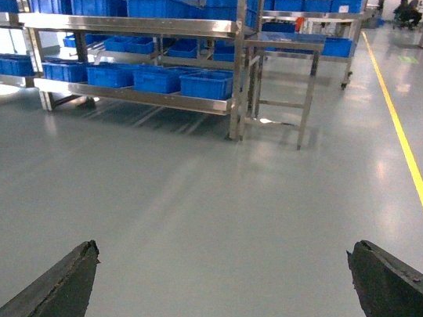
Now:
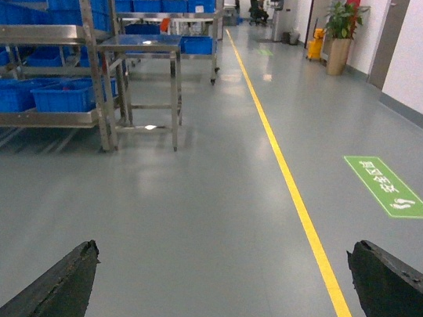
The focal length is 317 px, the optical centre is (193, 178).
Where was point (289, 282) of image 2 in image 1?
hidden
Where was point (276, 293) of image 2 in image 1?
hidden
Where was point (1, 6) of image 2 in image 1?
[171, 2]
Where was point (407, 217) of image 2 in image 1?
out of view
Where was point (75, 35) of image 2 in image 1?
[229, 30]
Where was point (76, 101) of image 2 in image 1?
[216, 89]
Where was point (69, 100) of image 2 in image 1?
[210, 88]
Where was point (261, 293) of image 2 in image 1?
hidden
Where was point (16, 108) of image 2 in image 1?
[164, 90]
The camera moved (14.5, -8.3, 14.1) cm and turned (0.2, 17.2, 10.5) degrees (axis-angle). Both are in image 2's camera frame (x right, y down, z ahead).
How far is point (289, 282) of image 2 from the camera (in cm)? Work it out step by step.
In image 1: hidden, so can't triangulate
Depth ≈ 135.3 cm
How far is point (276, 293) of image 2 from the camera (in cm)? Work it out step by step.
In image 1: hidden, so can't triangulate
Depth ≈ 130.3 cm
